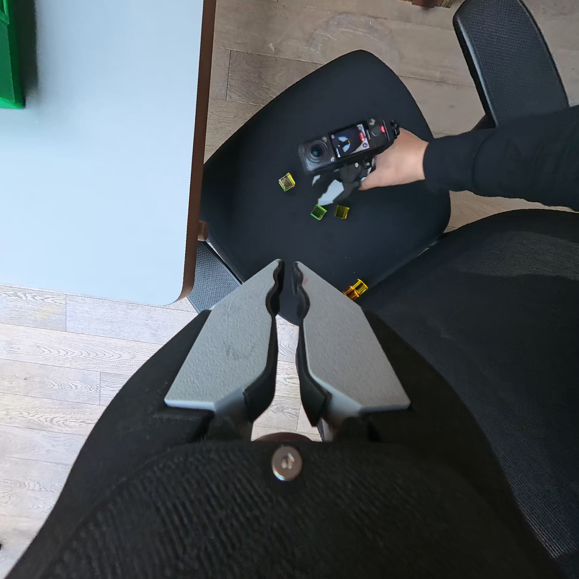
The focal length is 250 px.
[request] Which is at less depth: the surface at [189, 204] or the surface at [506, 245]?
[reply] The surface at [189, 204] is closer.
[request] Which one is less deep in the scene, the surface at [101, 369] or the surface at [376, 197]?
[reply] The surface at [376, 197], it seems.
[request] What's the camera's distance to the surface at [299, 282]?
[reply] It's 113mm away.
[request] Tell me the distance between the surface at [189, 204] and the surface at [376, 197].
[reply] I get 434mm.
[request] Give an estimate of the distance between the surface at [302, 207] and the surface at [506, 245].
[reply] Looks like 368mm.
[request] Is it the case that the surface at [302, 207] lies farther from the camera than the surface at [182, 375]?
[reply] Yep
